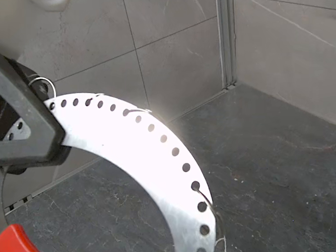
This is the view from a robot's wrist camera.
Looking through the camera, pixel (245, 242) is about 48 centimetres away.
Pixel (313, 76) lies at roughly 69 centimetres from the camera.
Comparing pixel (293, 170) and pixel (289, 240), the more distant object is pixel (293, 170).
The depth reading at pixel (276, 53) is 77 centimetres.
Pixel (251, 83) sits 90 centimetres from the camera.
